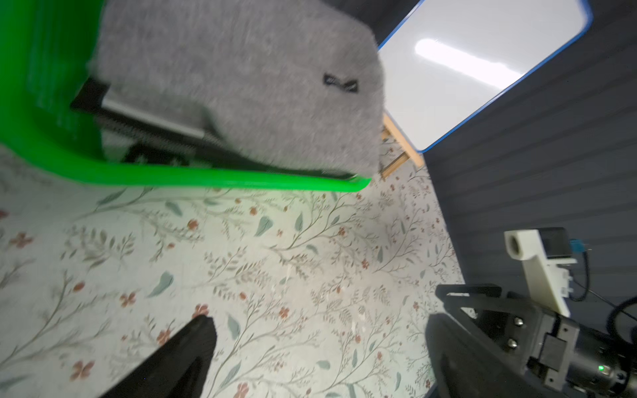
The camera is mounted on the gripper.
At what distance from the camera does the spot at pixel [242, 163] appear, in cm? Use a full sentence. In this image, the depth of the spot at pixel [242, 163] is roughly 25.6 centimetres.
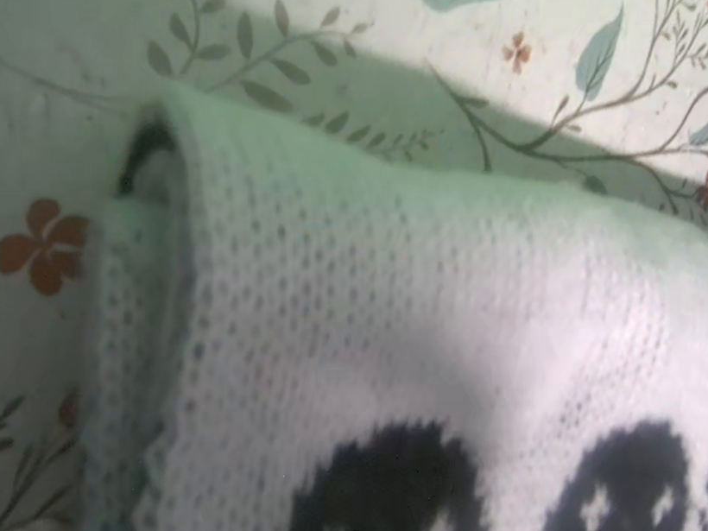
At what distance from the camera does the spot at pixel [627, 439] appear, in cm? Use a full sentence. In this image, the depth of the spot at pixel [627, 439] is roughly 13.4 centimetres.
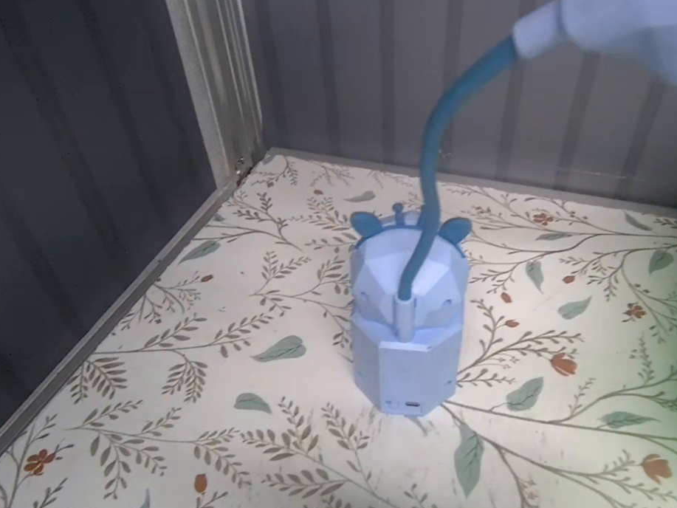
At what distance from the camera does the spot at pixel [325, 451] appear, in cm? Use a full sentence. In this image, the depth of the spot at pixel [325, 451] is roughly 25.6 centimetres.
